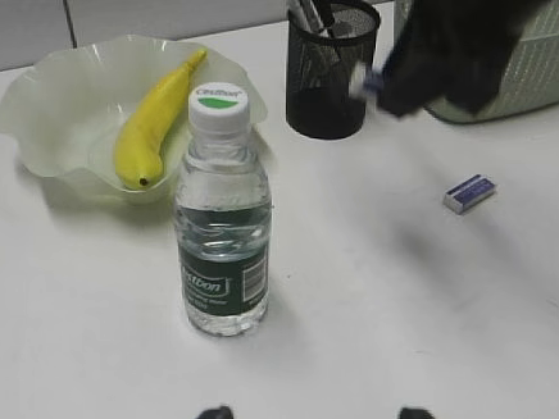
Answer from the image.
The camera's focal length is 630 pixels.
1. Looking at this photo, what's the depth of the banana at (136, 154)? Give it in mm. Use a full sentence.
Looking through the camera, the banana at (136, 154) is about 467 millimeters away.
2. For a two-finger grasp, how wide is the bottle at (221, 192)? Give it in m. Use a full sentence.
In reality, the bottle at (221, 192) is 0.055 meters wide.
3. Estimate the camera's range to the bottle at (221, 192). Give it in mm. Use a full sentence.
The distance between the lens and the bottle at (221, 192) is 344 millimeters.
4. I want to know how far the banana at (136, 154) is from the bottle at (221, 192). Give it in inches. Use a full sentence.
A straight line from the banana at (136, 154) to the bottle at (221, 192) would be 6.0 inches long.
